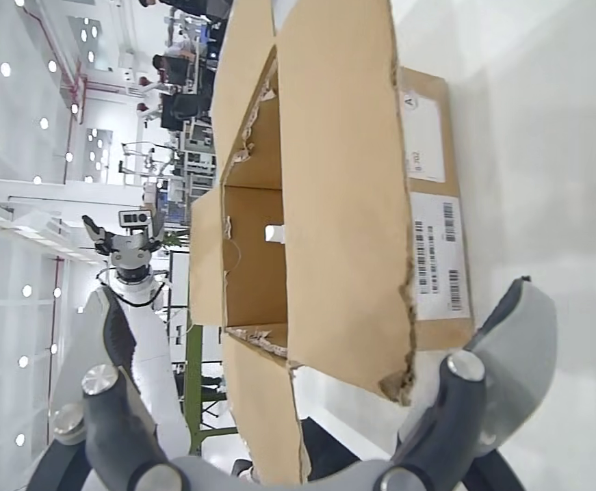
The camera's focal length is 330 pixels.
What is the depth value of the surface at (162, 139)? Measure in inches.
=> Approx. 245.7 inches
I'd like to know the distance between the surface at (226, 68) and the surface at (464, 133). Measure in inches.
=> Approx. 11.1 inches
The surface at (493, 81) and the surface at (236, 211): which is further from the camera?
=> The surface at (236, 211)
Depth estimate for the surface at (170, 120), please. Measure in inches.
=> Approx. 173.3 inches
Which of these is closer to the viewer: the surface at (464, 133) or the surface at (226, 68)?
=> The surface at (464, 133)
